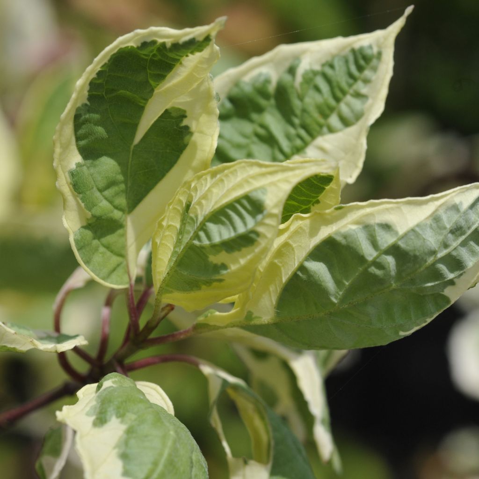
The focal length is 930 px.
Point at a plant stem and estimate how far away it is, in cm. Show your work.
Pixel: (160, 360)
Edges: (124, 365), (199, 359)
Span in the image = √((199 - 124)² + (365 - 359)²) = 75 px
Actual span ≈ 1.7 cm
Distance from the camera = focal length · actual span / span in the image = 930 · 1.7 / 75 = 21.1 cm
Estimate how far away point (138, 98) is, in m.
0.175
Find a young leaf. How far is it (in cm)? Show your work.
Pixel: (134, 141)
Edges: (86, 270), (176, 30)
Span in the image = √((176 - 86)² + (270 - 30)²) = 256 px
Actual span ≈ 4.9 cm
Distance from the camera = focal length · actual span / span in the image = 930 · 4.9 / 256 = 17.8 cm
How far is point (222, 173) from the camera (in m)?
0.163
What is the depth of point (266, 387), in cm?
23.7
